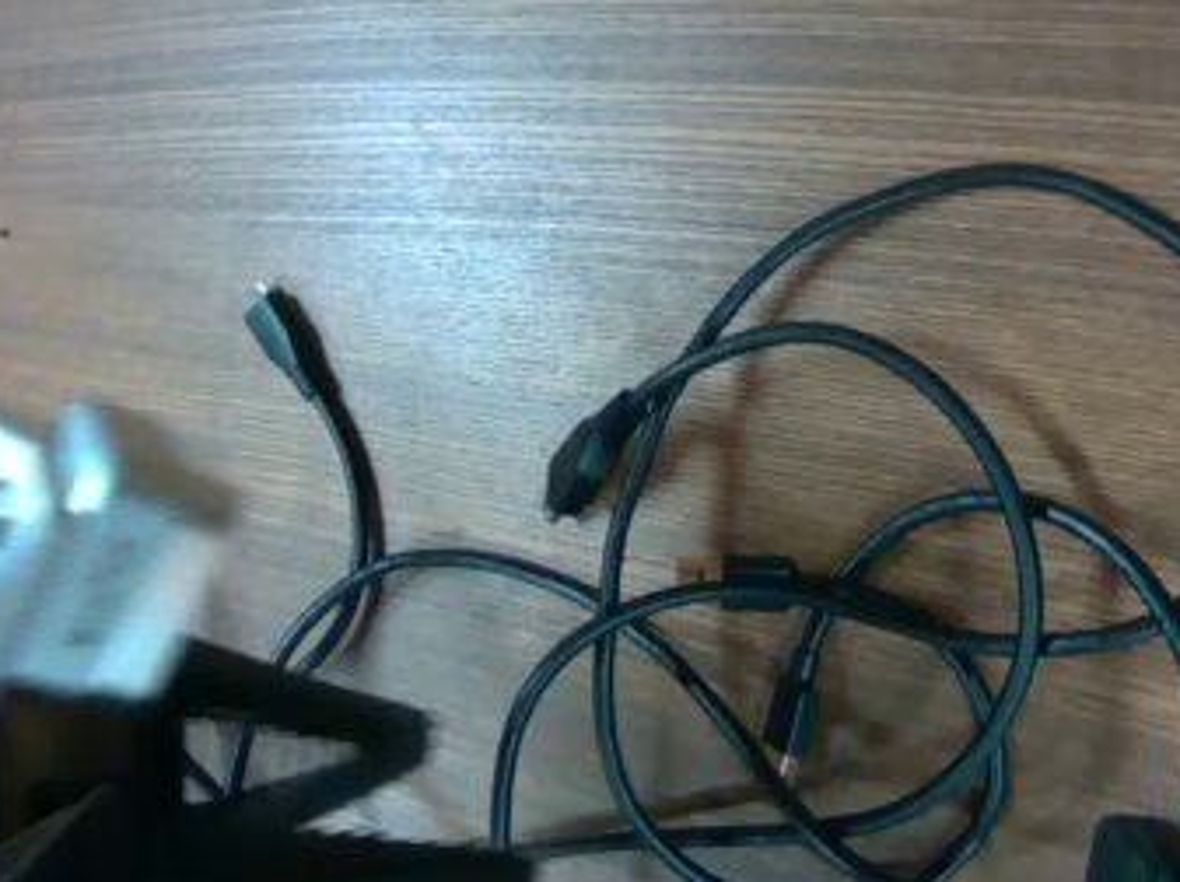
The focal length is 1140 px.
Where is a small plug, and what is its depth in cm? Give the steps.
Position in the image: (582, 460)
Edges: (547, 517), (629, 395)
Span in pixels = sqrt((629 - 547)^2 + (517 - 395)^2) = 147 px
Physical span: about 4.4 cm
Distance = focal length * physical span / span in pixels = 1140 * 4.4 / 147 = 34.1 cm
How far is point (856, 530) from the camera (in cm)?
30.8
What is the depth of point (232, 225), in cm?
39.4
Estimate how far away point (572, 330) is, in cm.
34.1
